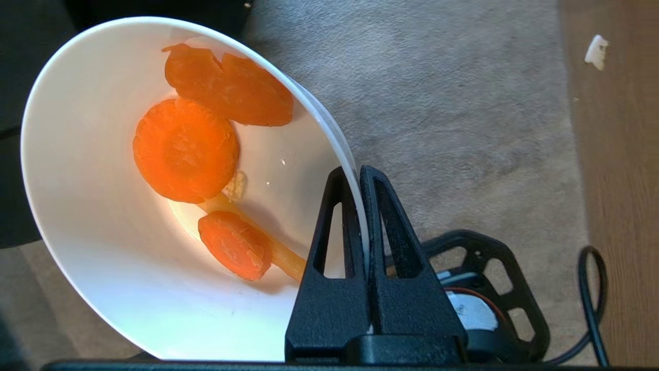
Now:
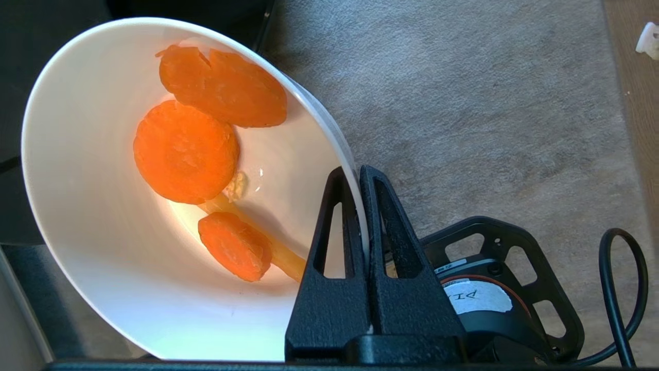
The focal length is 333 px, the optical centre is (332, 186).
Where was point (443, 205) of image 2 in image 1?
[407, 200]
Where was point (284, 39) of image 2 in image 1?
[251, 26]
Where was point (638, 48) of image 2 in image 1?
[587, 59]
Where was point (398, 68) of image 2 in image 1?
[369, 63]
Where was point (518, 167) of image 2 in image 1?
[478, 165]
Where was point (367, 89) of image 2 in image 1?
[337, 83]
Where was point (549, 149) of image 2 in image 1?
[507, 149]
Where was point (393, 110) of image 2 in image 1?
[362, 106]
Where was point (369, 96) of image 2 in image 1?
[339, 90]
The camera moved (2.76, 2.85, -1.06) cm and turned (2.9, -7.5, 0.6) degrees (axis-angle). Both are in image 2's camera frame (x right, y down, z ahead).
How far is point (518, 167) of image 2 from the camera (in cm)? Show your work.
Same point in image 1: (478, 165)
Lens distortion: small
Without the rotation = (478, 165) rotated by (-2.9, 7.5, -0.6) degrees = (533, 179)
Shift in x = 533 − 518 = 15 px
Pixels from centre = 533 − 332 = 201 px
Depth = (focal length × move right − pixels from centre × move ahead) / shift = (333 × 2.76 − 201 × (-1.06)) / 15 = (919.08 − (-213.06)) / 15 = 1132.14 / 15 = 75.5 cm
